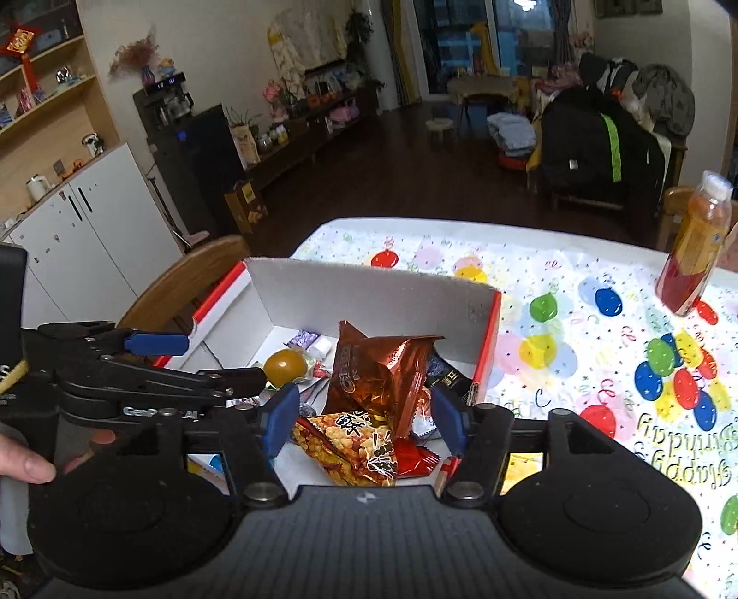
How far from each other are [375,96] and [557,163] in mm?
3160

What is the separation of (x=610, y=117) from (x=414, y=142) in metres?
1.962

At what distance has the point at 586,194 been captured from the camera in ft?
4.906

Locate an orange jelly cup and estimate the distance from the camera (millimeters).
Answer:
[286, 364], 320 millimeters

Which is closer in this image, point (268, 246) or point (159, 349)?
point (159, 349)

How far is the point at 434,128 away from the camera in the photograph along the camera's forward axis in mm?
2758

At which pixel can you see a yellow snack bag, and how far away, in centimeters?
(351, 442), 23.6 centimeters

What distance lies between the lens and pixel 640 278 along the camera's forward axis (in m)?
0.368

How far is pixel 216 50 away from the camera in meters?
1.958

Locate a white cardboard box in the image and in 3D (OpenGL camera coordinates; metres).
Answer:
(369, 295), at (0.005, 0.013, -0.339)

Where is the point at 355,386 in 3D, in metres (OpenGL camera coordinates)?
(-0.007, -0.059, -0.257)

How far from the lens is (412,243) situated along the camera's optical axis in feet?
1.703

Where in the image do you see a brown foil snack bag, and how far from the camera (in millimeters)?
(378, 373), 247 millimeters

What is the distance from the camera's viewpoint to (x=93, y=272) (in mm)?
1375

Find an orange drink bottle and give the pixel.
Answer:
(694,239)

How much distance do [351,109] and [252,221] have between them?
6.749 feet

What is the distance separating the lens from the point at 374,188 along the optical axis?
7.657 feet

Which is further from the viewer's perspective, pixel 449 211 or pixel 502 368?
pixel 449 211

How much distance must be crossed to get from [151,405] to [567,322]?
15.73 inches

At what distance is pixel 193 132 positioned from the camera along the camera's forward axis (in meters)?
1.745

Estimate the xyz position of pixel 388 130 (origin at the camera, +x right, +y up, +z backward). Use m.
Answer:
(0.253, 1.880, -3.328)
